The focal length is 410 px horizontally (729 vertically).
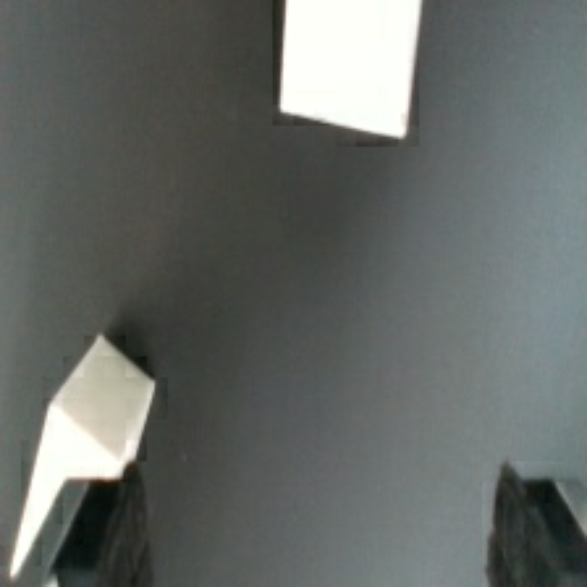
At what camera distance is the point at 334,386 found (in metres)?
0.143

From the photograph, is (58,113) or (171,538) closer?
(58,113)

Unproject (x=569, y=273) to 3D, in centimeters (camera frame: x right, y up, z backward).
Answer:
(8.9, 0.3, -13.5)

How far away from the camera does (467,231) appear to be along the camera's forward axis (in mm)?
133

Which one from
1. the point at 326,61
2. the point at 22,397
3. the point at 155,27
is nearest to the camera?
the point at 326,61

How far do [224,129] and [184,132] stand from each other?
12 millimetres

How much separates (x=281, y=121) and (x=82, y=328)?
0.079 metres

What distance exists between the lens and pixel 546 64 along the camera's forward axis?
0.409ft

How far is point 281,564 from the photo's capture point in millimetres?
156

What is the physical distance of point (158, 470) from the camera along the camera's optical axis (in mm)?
150

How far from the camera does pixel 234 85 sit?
127 millimetres

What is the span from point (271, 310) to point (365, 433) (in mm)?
42

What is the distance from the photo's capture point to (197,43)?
0.125 metres

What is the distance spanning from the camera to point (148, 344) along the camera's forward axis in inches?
5.59

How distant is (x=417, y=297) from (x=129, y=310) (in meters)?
0.097

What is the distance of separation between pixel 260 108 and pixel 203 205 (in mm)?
26

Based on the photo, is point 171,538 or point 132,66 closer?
point 132,66

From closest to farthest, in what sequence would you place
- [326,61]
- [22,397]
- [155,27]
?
[326,61] < [155,27] < [22,397]

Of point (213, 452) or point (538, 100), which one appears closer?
point (538, 100)

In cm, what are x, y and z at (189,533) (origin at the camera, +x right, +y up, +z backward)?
(-4.0, -5.1, -15.4)

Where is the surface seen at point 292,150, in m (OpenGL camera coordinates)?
(-0.002, 0.025, -0.130)

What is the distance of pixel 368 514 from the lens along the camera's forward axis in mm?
151

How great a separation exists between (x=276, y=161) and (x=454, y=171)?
56mm
